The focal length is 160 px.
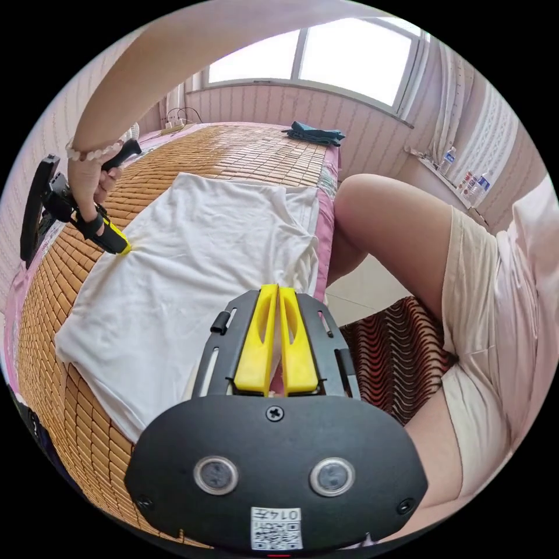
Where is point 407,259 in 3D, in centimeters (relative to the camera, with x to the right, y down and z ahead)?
(24.8, -5.0, 26.6)

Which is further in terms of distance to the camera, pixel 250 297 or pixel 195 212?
pixel 195 212

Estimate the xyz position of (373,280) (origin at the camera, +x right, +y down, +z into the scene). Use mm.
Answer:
(640, -37, 1044)

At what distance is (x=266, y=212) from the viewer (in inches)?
11.24

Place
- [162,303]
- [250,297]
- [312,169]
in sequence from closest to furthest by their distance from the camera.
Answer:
[250,297] → [162,303] → [312,169]

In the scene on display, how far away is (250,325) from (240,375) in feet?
0.095

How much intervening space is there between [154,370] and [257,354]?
0.168 m

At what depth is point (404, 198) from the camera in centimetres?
24.7

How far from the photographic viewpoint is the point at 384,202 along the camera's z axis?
0.277 metres

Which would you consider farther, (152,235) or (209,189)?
(209,189)

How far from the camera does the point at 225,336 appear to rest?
3.06 inches

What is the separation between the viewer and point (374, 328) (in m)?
0.351

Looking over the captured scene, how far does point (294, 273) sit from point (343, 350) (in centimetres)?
16.5

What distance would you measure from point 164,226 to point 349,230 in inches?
15.89

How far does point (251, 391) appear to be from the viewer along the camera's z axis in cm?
5.9

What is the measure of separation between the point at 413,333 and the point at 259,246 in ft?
1.059

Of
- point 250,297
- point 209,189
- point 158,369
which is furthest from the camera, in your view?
point 209,189

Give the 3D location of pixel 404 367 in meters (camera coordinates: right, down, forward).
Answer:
(0.243, 0.161, 0.248)

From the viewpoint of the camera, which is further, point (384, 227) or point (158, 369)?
point (384, 227)

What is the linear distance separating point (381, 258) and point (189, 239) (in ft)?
1.282

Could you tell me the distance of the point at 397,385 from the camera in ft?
0.816

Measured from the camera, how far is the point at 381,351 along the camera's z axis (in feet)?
1.039

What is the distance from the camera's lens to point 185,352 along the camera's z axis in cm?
16.0
